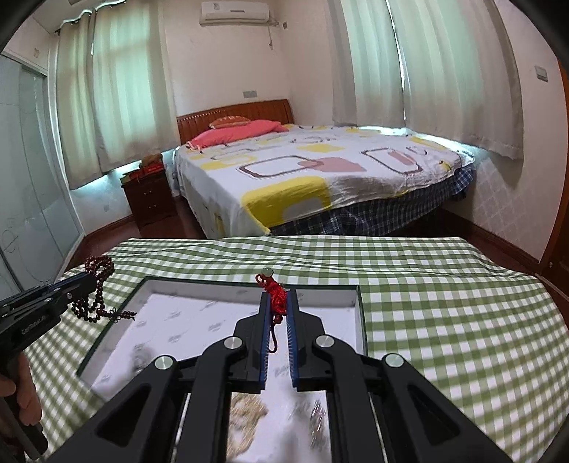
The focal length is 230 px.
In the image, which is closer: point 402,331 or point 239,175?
point 402,331

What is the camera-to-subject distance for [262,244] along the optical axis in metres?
0.451

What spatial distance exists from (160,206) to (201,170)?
1.411 meters

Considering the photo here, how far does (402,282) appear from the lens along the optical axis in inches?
11.14

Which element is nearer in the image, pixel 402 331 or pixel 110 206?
pixel 402 331

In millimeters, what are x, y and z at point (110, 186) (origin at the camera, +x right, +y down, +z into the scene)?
(-1875, -516, 1863)

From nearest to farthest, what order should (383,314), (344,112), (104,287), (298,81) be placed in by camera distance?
(383,314)
(104,287)
(344,112)
(298,81)

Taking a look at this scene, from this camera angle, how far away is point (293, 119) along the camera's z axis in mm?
2643

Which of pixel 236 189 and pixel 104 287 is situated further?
pixel 236 189

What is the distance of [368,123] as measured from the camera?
1.590 m

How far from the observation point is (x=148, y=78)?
5.256 feet

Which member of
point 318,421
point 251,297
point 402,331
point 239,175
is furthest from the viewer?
point 239,175

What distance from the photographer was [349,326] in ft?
0.798

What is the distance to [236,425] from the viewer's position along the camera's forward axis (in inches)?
5.80

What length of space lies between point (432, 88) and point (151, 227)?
253.4 centimetres

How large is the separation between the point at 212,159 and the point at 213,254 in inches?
30.17

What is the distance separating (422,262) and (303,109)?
255.1 cm

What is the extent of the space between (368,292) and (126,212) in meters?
2.609

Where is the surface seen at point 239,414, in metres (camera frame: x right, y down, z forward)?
(-0.041, 0.171, 0.157)

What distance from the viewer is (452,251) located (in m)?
0.361

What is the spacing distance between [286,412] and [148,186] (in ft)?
7.117

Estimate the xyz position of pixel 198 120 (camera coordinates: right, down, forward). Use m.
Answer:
(-0.920, -1.214, 2.104)

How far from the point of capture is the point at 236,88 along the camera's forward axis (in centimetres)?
222.4
